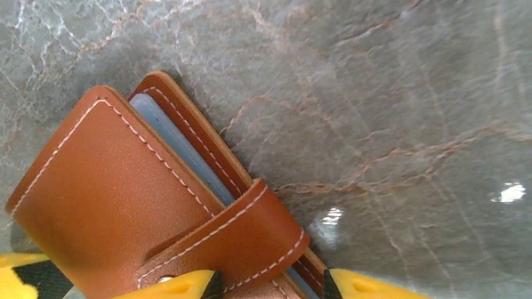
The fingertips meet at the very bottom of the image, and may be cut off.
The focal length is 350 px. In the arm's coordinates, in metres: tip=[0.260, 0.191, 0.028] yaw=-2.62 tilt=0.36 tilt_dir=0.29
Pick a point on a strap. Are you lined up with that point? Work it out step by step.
Strap: pixel (240, 232)
Where the gripper would land: (271, 284)
Error right in the image: about -0.008 m
Error up in the image: about 0.017 m
Image right, in the arm's axes = (cos(yaw), sin(yaw)) = (cos(-2.62), sin(-2.62)) = (-0.867, -0.498)
Image up, in the arm's axes = (-sin(yaw), cos(yaw)) = (0.498, -0.867)
Move = error right * image right + error up * image up = -0.008 * (-0.867, -0.498) + 0.017 * (0.498, -0.867) = (0.015, -0.011) m
New position = tip + move = (0.260, 0.191) + (0.015, -0.011) = (0.275, 0.180) m
Distance to move = sqrt(0.015^2 + (-0.011)^2) = 0.019 m
Lined up (within 0.02 m)? 0.019 < 0.02, so yes
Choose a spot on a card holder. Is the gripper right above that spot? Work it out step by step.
Card holder: pixel (116, 201)
Where the gripper would land: (271, 284)
Error right in the image: about -0.043 m
Error up in the image: about 0.020 m
Image right, in the arm's axes = (cos(yaw), sin(yaw)) = (cos(-2.62), sin(-2.62)) = (-0.867, -0.498)
Image up, in the arm's axes = (-sin(yaw), cos(yaw)) = (0.498, -0.867)
Move = error right * image right + error up * image up = -0.043 * (-0.867, -0.498) + 0.020 * (0.498, -0.867) = (0.047, 0.004) m
New position = tip + move = (0.260, 0.191) + (0.047, 0.004) = (0.307, 0.195) m
Distance to move = sqrt(0.047^2 + 0.004^2) = 0.047 m
Lined up (within 0.02 m)? 0.047 >= 0.02, so no
